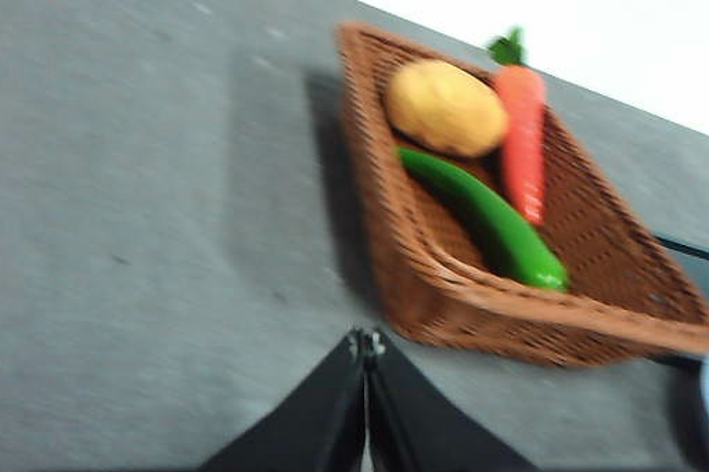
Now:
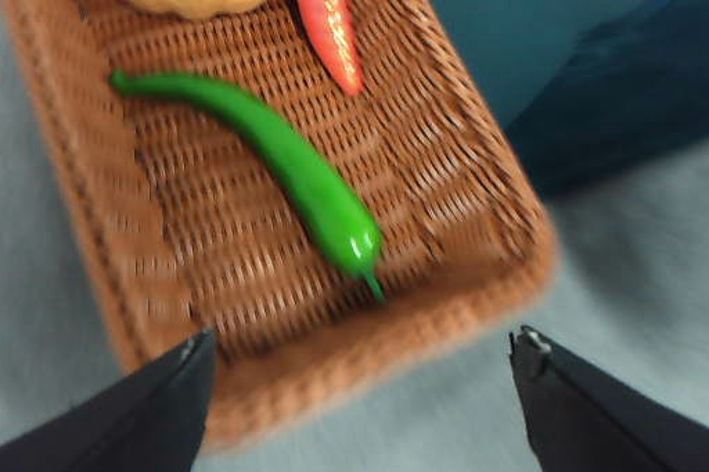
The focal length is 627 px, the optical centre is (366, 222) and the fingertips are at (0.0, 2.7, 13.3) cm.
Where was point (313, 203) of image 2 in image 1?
[512, 246]
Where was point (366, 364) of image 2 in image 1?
[559, 308]
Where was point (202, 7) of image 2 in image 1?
[447, 133]
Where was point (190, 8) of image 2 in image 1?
[436, 133]
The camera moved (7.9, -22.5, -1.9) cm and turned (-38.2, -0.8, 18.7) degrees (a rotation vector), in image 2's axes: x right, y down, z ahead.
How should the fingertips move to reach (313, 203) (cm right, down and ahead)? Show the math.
Match in image 1: (512, 246)
Lens distortion: small
With the camera's turn undone = (512, 246) rotated by (38.2, 0.8, -18.7) degrees = (479, -297)
Disparity in y = -297 - 203 = -500 px
Pixels from centre = -297 - 222 = -519 px
Depth = (focal length * move down - pixels from centre * move ahead) / disparity = (627 * (-22.5) - (-519) * (-1.9)) / (-500) = (-14107.5 - 986.1) / (-500) = -15093.6 / (-500) = 30.2 cm
Right of the camera = (x - centre x) * depth / focal length = (313 - 366) * 30.2 / 627 = -2.6 cm
Down from the camera = (y - centre y) * depth / focal length = (203 - 222) * 30.2 / 627 = -0.9 cm
Offset = (right, down, depth) - fingertips = (-2.6, -0.9, 30.2) - (0.0, 2.7, 13.3) = (-2.6, -3.6, 16.9) cm
Would the fingertips close on that exact spot? no
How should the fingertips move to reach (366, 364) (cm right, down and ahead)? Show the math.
Match in image 1: (559, 308)
Lens distortion: small
With the camera's turn undone = (559, 308) rotated by (38.2, 0.8, -18.7) degrees = (548, -227)
Disparity in y = -227 - 364 = -591 px
Pixels from centre = -227 - 222 = -449 px
Depth = (focal length * move down - pixels from centre * move ahead) / disparity = (627 * (-22.5) - (-449) * (-1.9)) / (-591) = (-14107.5 - 853.1) / (-591) = -14960.6 / (-591) = 25.3 cm
Right of the camera = (x - centre x) * depth / focal length = (366 - 366) * 25.3 / 627 = 0.0 cm
Down from the camera = (y - centre y) * depth / focal length = (364 - 222) * 25.3 / 627 = 5.7 cm
Offset = (right, down, depth) - fingertips = (0.0, 5.7, 25.3) - (0.0, 2.7, 13.3) = (0.0, 3.0, 12.0) cm
Would the fingertips close on that exact spot? no
